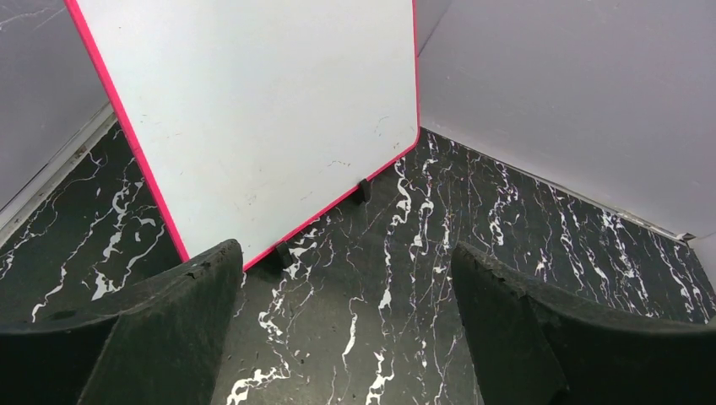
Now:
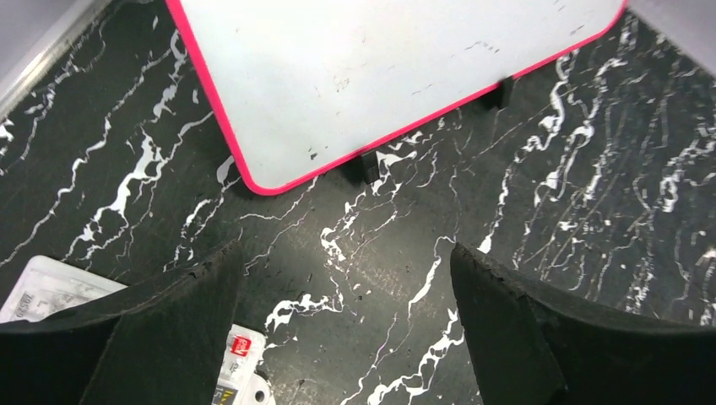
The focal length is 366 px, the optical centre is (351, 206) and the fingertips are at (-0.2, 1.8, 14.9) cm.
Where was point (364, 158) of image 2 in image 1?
[279, 249]
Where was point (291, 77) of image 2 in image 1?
[217, 198]
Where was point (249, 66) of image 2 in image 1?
[190, 193]
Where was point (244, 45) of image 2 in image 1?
[184, 182]
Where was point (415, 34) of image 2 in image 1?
[292, 161]
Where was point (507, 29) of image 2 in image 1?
[350, 150]
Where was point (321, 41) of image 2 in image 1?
[233, 173]
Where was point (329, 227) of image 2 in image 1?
[264, 311]
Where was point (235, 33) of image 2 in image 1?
[179, 175]
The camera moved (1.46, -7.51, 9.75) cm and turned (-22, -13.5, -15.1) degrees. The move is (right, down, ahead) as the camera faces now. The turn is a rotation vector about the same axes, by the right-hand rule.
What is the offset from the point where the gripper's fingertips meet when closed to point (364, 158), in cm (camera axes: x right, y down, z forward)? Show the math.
Same point in image 1: (279, 249)
Lens distortion: small
Corrected for the turn = (279, 249) rotated by (22, 13.5, 15.1) degrees = (375, 98)
Disparity in y = 98 - 158 = -60 px
Pixels from centre = 98 - 206 = -108 px
Depth = (focal length * move down - pixels from centre * move ahead) / disparity = (366 * (-7.51) - (-108) * 9.75) / (-60) = (-2748.66 - (-1053)) / (-60) = -1695.66 / (-60) = 28.3 cm
Right of the camera = (x - centre x) * depth / focal length = (364 - 351) * 28.3 / 366 = 1.0 cm
Down from the camera = (y - centre y) * depth / focal length = (158 - 206) * 28.3 / 366 = -3.7 cm
Offset = (right, down, depth) - fingertips = (1.0, -3.7, 28.3) - (-0.2, 1.8, 14.9) = (1.2, -5.5, 13.4) cm
Between the fingers? no
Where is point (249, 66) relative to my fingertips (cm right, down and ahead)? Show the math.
Same point in image 1: (190, 193)
Lens distortion: small
Corrected for the turn = (190, 193) rotated by (22, 13.5, 15.1) degrees = (301, 17)
Disparity in x = 301 - 249 = 52 px
Pixels from centre = 301 - 351 = -50 px
Depth = (focal length * move right - pixels from centre * move ahead) / disparity = (366 * 1.46 - (-50) * 9.75) / 52 = (534.36 - (-487.5)) / 52 = 1021.86 / 52 = 19.7 cm
Right of the camera = (x - centre x) * depth / focal length = (249 - 351) * 19.7 / 366 = -5.5 cm
Down from the camera = (y - centre y) * depth / focal length = (66 - 206) * 19.7 / 366 = -7.5 cm
Offset = (right, down, depth) - fingertips = (-5.5, -7.5, 19.7) - (-0.2, 1.8, 14.9) = (-5.3, -9.3, 4.8) cm
Between the fingers? no
